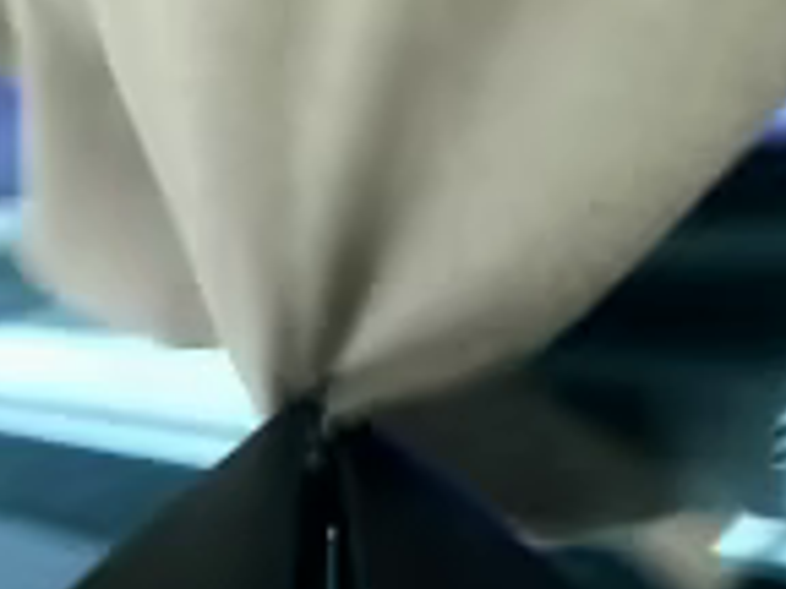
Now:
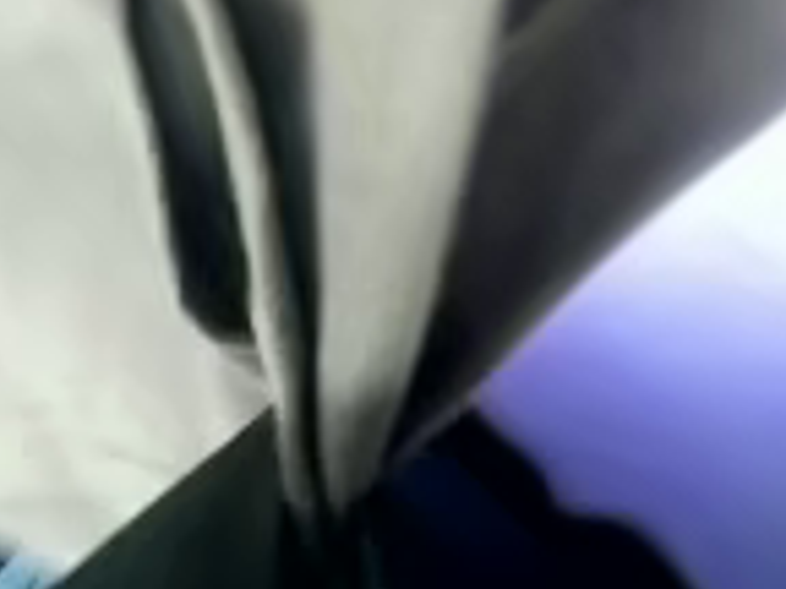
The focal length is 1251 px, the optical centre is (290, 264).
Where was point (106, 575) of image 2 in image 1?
on the gripper
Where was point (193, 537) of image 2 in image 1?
on the gripper
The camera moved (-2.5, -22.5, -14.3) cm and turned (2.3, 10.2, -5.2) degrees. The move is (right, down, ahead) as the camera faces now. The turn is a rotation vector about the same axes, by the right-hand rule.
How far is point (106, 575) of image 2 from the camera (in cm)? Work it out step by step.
Match in image 1: it moves with the camera, so can't triangulate
Depth ≈ 11.4 cm
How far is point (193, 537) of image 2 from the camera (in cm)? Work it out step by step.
Match in image 1: it moves with the camera, so can't triangulate
Depth ≈ 12.1 cm
